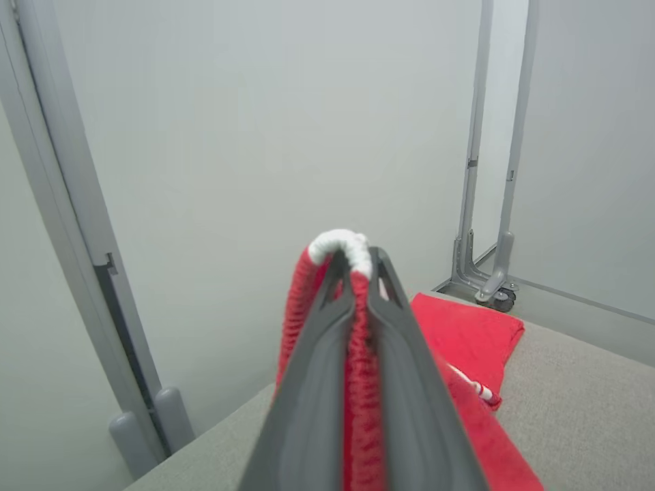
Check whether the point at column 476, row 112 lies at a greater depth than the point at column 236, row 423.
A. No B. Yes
B
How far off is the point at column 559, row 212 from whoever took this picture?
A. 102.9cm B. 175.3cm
A
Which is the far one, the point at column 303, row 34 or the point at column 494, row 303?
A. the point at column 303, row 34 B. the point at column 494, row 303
B
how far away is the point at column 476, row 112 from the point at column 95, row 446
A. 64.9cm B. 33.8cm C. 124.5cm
C
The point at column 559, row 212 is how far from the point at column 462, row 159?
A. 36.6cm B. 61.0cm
A
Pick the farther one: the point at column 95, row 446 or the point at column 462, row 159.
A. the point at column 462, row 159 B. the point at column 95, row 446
A
